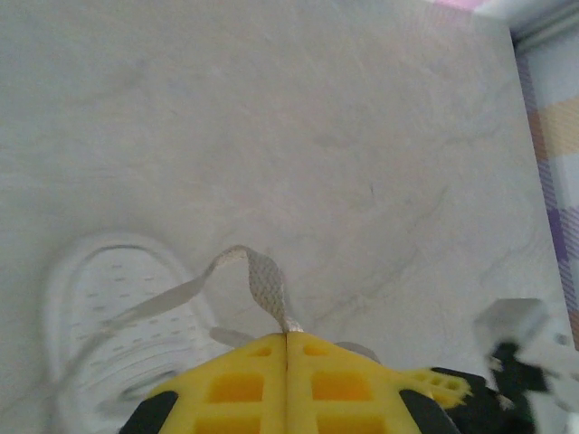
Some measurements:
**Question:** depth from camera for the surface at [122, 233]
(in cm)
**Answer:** 24.1 centimetres.

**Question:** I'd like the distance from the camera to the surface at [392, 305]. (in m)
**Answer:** 0.358 metres.

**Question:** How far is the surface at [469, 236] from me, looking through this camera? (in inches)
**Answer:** 17.2 inches.

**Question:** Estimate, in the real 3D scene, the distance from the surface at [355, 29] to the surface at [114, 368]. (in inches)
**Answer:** 15.0 inches.

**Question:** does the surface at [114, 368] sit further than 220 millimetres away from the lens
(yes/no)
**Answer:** No.

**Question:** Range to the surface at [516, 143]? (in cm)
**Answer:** 52.6 centimetres.

